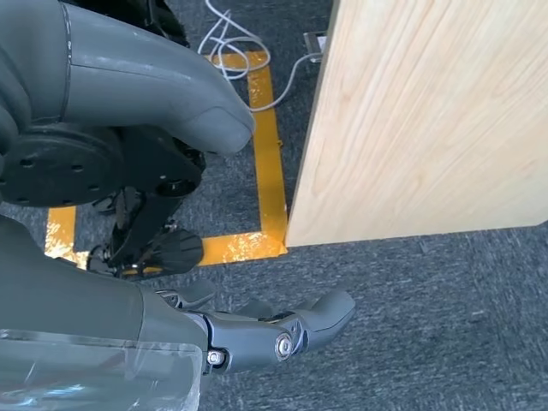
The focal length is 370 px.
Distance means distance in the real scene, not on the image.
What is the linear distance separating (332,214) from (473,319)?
1.238 feet

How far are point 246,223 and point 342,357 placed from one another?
33.6cm

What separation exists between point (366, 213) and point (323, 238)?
12.9 cm

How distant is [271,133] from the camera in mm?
919

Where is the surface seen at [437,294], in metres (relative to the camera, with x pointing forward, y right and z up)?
(0.772, 0.335, -0.185)

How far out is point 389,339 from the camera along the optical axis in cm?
73.2

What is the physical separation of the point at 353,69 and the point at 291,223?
370 mm

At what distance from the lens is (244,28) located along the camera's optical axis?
103.0 cm

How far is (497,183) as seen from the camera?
0.61 meters

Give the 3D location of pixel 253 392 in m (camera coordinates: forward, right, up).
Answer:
(0.682, -0.040, -0.351)

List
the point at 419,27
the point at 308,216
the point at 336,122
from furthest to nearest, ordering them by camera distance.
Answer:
the point at 308,216, the point at 336,122, the point at 419,27

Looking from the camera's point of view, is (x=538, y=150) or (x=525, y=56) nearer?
(x=525, y=56)

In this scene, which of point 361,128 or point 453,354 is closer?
point 361,128

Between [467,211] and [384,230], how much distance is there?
155 mm

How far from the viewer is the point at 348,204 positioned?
0.62 meters

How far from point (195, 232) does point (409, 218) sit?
441 mm

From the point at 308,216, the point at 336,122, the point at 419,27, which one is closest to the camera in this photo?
the point at 419,27

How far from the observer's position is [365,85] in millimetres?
363

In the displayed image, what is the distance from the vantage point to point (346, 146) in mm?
461

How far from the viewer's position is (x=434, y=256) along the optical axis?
80.4cm

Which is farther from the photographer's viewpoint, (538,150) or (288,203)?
(288,203)

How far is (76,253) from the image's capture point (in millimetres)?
762

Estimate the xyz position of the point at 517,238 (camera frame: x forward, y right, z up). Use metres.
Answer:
(0.829, 0.533, -0.073)
